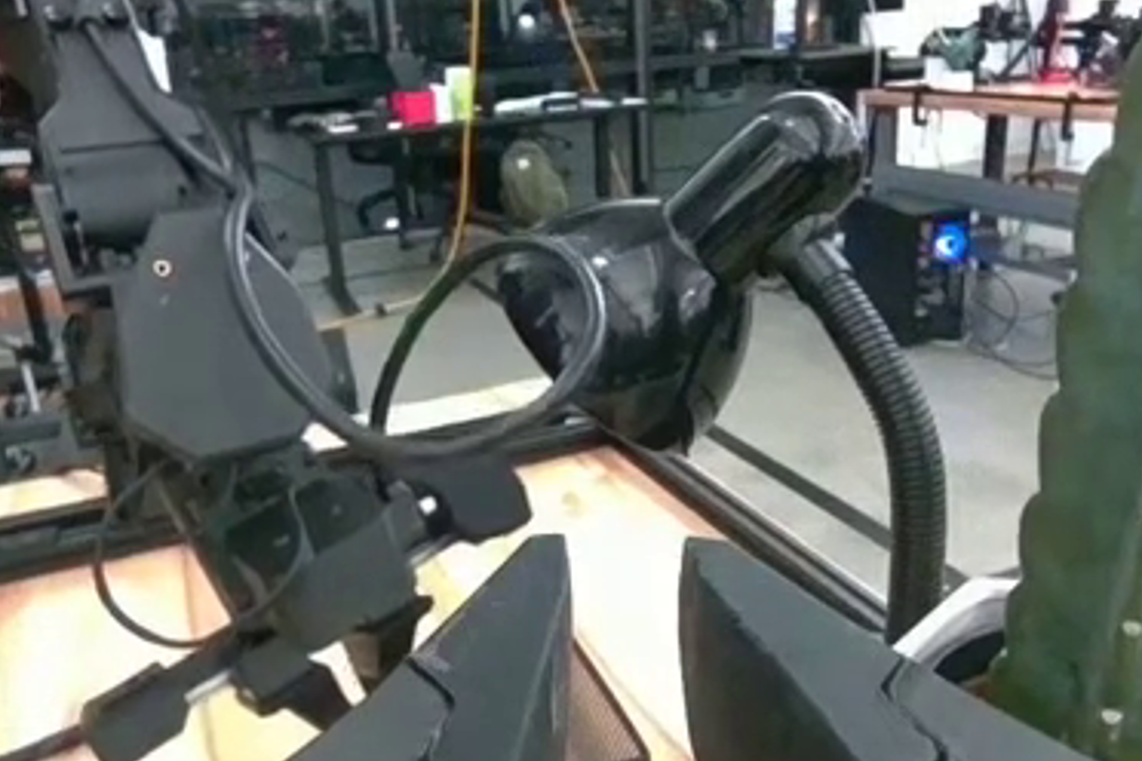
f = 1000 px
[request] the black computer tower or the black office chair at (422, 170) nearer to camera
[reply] The black computer tower
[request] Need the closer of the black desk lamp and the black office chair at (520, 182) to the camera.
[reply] The black desk lamp
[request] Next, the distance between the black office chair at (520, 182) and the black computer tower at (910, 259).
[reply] ~140.6 cm
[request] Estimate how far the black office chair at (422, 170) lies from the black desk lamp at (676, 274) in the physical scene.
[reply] ~361.2 cm
